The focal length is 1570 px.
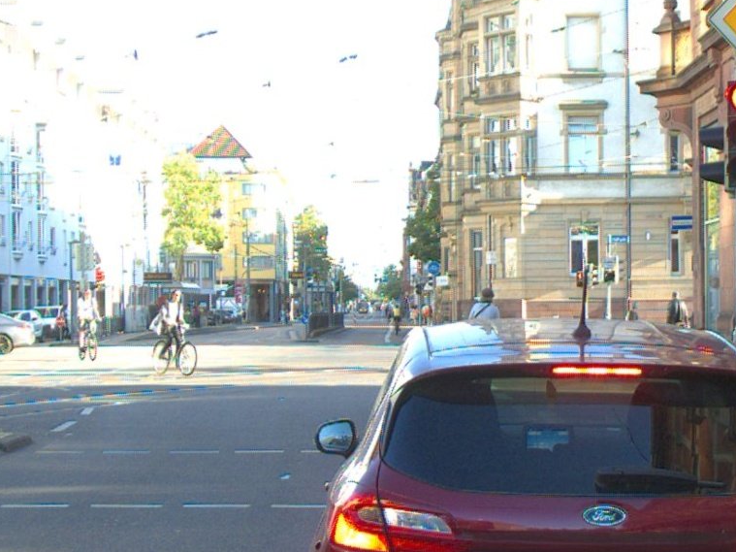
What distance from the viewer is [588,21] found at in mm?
62553

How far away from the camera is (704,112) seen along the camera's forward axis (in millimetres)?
23325

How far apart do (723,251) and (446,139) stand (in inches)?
2285

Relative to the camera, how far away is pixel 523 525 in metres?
4.09

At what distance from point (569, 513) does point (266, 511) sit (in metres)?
7.84

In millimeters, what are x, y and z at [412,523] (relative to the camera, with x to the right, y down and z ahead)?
(115, 609, 4038)

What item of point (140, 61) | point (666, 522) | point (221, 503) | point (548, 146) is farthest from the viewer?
point (548, 146)

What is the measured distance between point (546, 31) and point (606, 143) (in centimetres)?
492

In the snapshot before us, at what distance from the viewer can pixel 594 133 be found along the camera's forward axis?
62.5 m

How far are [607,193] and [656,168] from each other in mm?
2154

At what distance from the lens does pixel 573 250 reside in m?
68.1

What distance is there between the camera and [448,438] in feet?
14.5

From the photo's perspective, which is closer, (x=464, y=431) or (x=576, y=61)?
(x=464, y=431)

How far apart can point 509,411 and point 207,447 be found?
43.2 ft

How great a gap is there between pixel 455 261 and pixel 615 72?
1813cm

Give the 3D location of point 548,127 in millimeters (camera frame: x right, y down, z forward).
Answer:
(7255, -5687, 62566)

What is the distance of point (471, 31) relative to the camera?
228 ft

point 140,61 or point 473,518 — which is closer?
point 473,518

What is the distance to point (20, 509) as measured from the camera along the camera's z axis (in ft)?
39.6

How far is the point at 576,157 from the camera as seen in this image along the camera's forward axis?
62932 mm

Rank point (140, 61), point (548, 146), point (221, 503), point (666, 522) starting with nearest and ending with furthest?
point (666, 522) → point (221, 503) → point (140, 61) → point (548, 146)

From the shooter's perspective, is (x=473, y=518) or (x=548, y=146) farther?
(x=548, y=146)

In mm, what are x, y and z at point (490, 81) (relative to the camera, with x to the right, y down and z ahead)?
(4945, -7508, 63132)
